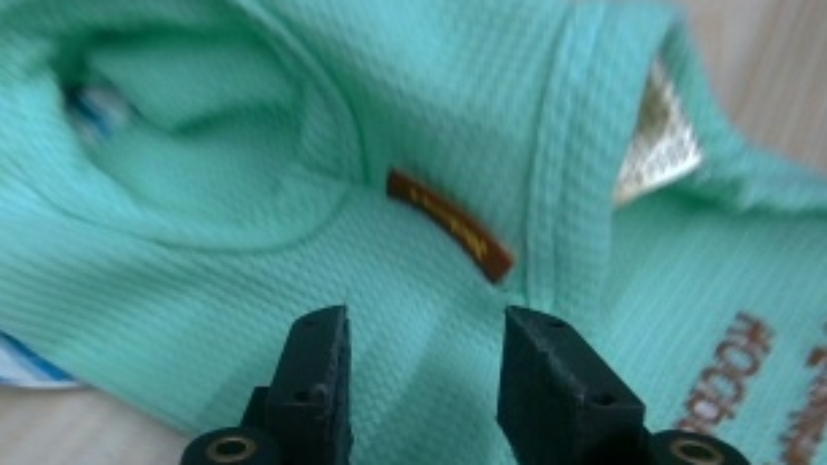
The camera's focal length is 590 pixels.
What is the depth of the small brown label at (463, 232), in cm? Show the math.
Real size ≈ 3.0 cm
Endpoints: (390, 171), (506, 269)
Size in the image = sqrt((506 - 390)^2 + (269 - 171)^2) = 152 px
Distance from the camera = focal length * real size / size in the image = 590 * 3.0 / 152 = 11.6 cm
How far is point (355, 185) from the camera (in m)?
0.12
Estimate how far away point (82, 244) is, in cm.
10.6
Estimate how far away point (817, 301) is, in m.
0.12
